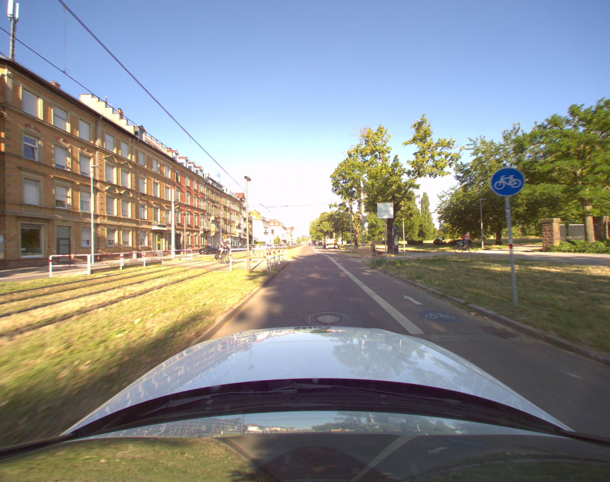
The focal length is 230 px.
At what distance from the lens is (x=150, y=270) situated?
1291cm

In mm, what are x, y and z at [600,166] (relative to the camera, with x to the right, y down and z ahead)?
(15735, -3888, 12320)

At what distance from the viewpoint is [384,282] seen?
851 cm

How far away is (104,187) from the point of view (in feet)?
84.6

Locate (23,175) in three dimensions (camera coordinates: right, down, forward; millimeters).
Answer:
(-23265, -5110, 18582)

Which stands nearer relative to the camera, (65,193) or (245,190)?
(245,190)

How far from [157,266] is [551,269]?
21.3 metres

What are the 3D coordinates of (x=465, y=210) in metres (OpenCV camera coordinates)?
(18.98, -3.55, 27.80)

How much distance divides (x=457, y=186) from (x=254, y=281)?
26.8m

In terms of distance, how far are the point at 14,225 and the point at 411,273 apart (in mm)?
28814

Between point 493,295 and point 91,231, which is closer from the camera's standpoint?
point 493,295

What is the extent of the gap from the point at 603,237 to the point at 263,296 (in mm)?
25275

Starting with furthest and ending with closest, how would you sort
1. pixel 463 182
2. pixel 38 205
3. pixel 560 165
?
1. pixel 463 182
2. pixel 38 205
3. pixel 560 165

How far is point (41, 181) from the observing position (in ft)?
65.1

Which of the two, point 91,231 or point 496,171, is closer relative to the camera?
point 496,171

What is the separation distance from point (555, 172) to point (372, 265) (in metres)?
14.5

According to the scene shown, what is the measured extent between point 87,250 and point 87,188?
634 centimetres

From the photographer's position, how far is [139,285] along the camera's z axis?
8052mm

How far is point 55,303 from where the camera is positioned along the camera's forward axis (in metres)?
5.71

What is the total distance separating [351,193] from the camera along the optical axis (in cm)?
2499

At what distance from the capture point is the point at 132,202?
29777mm

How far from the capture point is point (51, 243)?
20497 millimetres

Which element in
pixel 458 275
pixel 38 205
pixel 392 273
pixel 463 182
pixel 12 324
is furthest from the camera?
pixel 463 182
